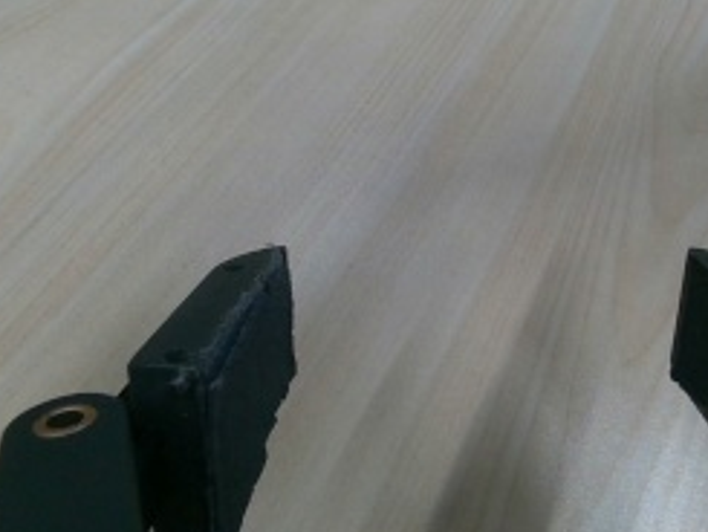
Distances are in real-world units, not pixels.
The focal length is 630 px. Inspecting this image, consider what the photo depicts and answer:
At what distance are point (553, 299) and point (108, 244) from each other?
107mm

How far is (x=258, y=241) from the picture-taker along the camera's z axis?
15.6 cm

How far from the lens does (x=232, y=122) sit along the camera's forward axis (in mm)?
175

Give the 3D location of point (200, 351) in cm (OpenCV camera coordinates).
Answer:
(-1.7, 0.9, 7.2)

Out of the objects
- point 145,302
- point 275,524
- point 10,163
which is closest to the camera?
point 275,524

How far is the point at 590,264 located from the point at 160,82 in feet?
0.42

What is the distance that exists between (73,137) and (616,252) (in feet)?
0.48

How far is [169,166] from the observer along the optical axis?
0.552ft

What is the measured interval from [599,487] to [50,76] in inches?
7.00

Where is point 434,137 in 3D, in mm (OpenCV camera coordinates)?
(23, -36, 173)

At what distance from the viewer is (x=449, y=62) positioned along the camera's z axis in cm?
18.8

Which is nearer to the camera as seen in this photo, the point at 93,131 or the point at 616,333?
the point at 616,333

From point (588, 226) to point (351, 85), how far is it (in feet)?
0.26

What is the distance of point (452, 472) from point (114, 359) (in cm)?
7.6

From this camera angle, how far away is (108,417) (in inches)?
2.72

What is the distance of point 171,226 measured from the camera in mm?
159

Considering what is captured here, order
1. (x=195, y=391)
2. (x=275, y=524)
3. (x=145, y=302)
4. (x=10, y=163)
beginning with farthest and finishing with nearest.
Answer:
(x=10, y=163) > (x=145, y=302) > (x=275, y=524) > (x=195, y=391)

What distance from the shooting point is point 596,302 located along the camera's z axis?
0.478ft

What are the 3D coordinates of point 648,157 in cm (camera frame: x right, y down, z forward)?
(8.4, -3.1, 16.9)

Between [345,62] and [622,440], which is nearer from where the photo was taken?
[622,440]

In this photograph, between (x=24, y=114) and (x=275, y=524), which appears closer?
(x=275, y=524)

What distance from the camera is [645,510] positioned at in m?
0.12

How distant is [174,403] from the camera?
0.228 ft
